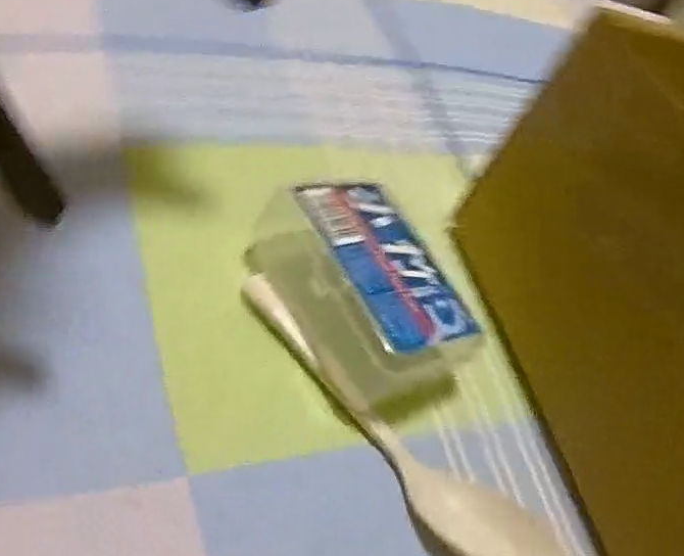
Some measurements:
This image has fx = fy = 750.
### Can you tell how far the spot at pixel (101, 437) is from the camera? Tell me briefly.
Approximately 8.8 inches.

### how about the spot at pixel (653, 348), is it farther than 20 inches from the camera
(yes/no)
No.

### From the spot at pixel (15, 30), how far is the spot at pixel (653, 348)? Tell me briefly.
~12.0 inches

### Along the viewing direction, how far away is the spot at pixel (383, 135)? Tell me briefly.
That's 14.6 inches.

### I'm wondering how far the spot at pixel (383, 135) is from the spot at pixel (101, 437). Tell me briefly.
They're about 8.2 inches apart.

